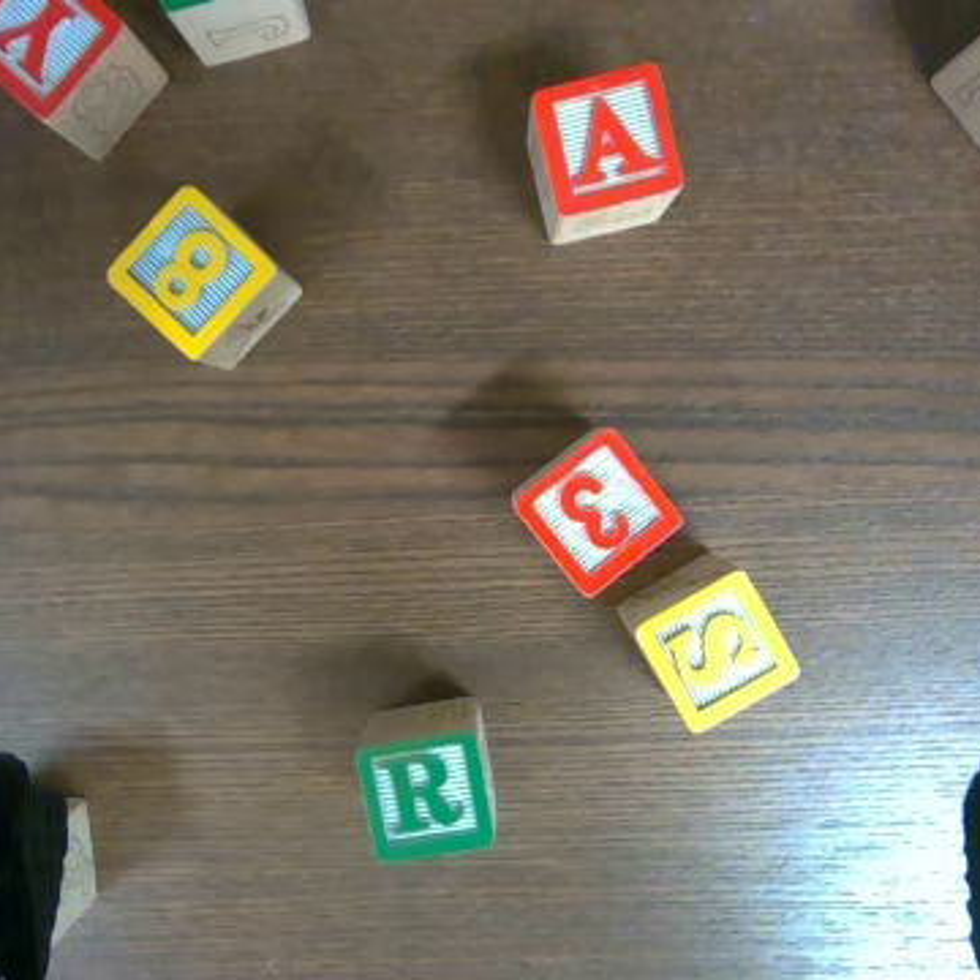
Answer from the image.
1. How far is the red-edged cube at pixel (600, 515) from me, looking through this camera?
around 211 millimetres
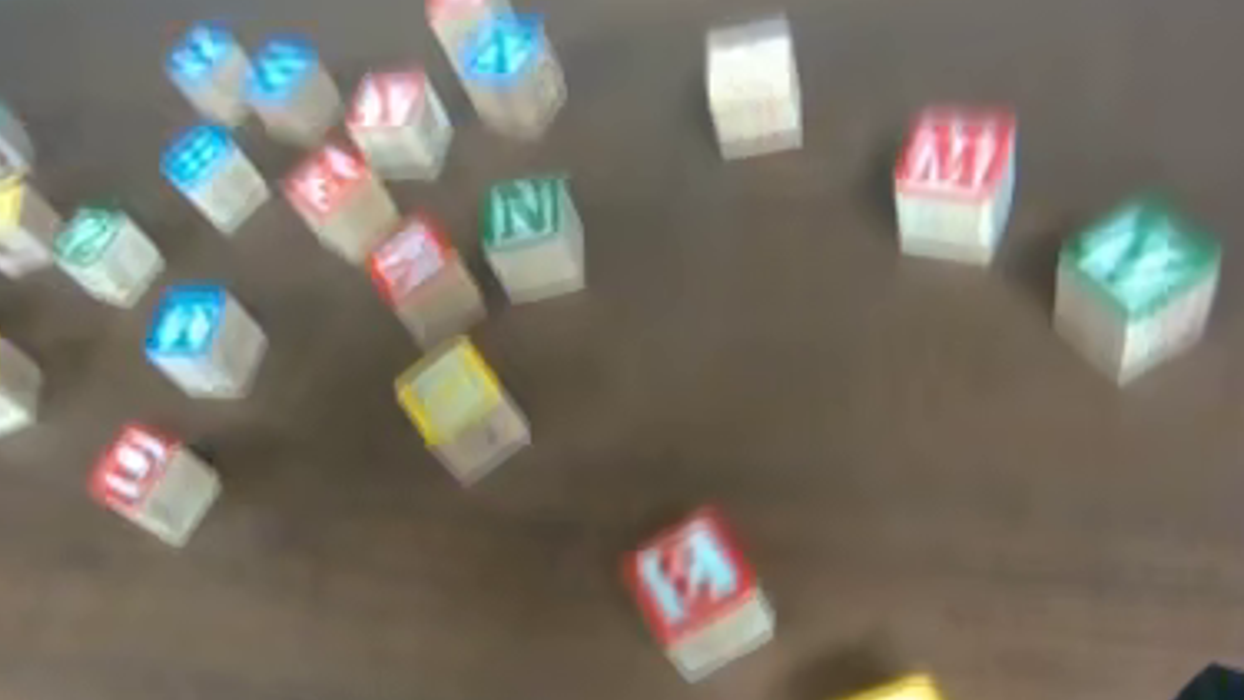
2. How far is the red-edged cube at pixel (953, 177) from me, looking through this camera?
around 342 millimetres
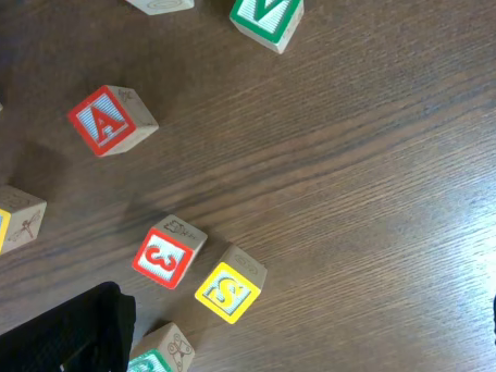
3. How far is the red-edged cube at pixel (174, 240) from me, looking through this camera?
around 210 millimetres
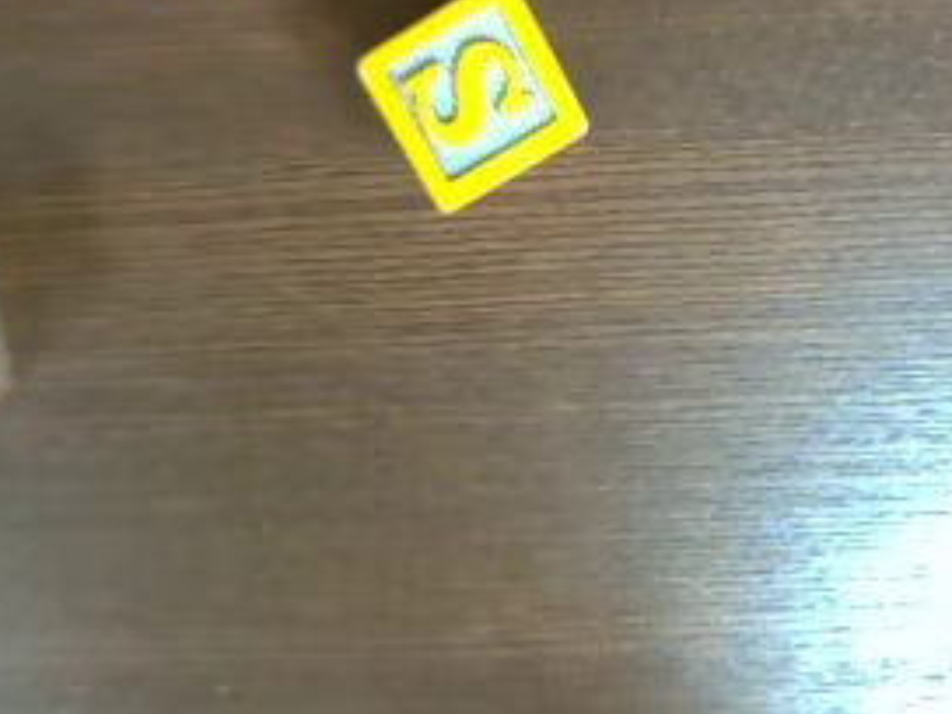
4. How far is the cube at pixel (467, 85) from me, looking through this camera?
around 195 millimetres
